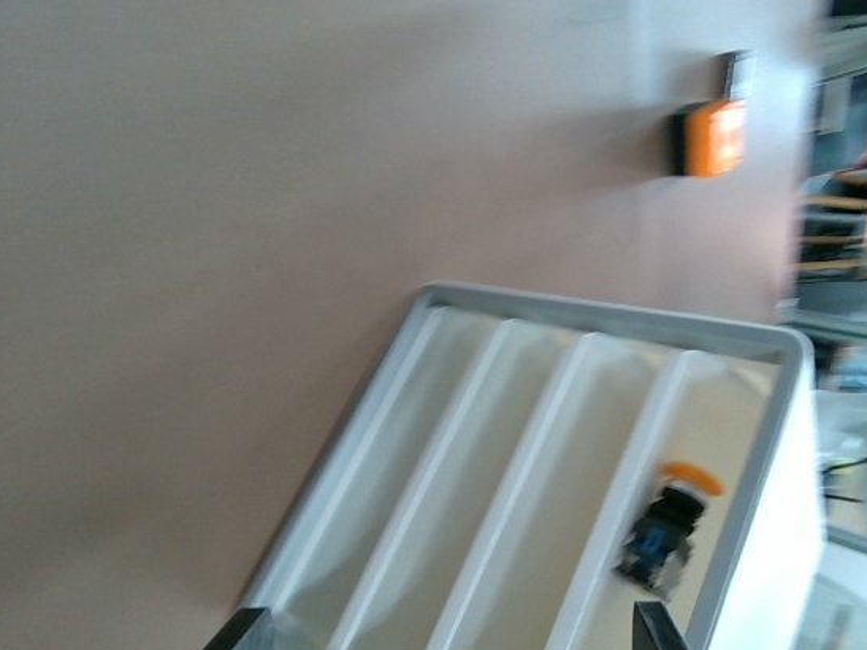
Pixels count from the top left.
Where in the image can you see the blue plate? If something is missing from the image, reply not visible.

not visible

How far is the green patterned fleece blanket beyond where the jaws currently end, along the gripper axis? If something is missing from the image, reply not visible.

not visible

